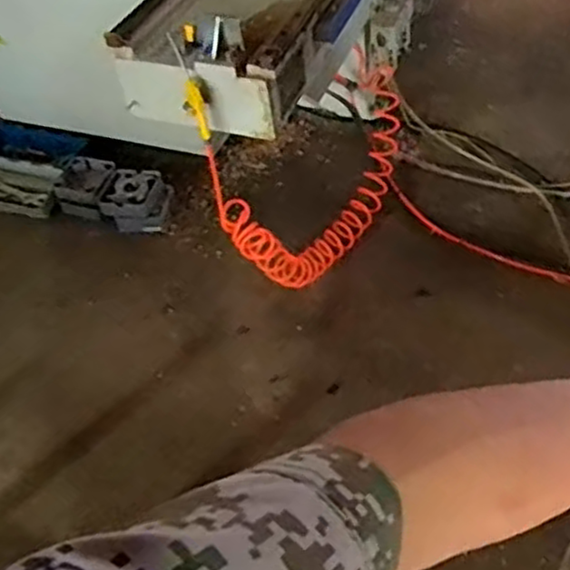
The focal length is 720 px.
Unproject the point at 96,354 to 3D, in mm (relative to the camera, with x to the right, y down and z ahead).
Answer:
(-464, 166, 1896)

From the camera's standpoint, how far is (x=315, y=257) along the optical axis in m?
1.925

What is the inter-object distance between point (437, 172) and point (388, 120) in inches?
8.87

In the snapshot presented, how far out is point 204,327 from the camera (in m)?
1.912

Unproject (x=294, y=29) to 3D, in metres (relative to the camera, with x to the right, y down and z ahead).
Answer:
(0.018, -0.523, 1.437)

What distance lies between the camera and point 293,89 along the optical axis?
1.508 metres

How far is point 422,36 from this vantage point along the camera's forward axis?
2556 mm

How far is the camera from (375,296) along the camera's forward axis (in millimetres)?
1957

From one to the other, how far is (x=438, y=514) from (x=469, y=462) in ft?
0.095

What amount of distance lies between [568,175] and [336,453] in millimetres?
1964

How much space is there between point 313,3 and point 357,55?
59.7 cm

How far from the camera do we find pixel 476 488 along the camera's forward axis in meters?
0.374

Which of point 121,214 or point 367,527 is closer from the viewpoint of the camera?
point 367,527

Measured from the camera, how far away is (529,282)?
191.3 centimetres

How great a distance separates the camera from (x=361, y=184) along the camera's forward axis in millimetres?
2057

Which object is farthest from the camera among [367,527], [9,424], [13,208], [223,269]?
[13,208]

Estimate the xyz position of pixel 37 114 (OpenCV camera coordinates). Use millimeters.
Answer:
(-798, -557, 2388)

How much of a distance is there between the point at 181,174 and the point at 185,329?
24.79 inches

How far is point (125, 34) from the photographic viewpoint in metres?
1.543

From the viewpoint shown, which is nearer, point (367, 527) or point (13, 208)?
point (367, 527)

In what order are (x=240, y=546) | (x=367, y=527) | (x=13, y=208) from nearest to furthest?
1. (x=240, y=546)
2. (x=367, y=527)
3. (x=13, y=208)

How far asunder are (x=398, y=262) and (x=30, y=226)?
3.459ft
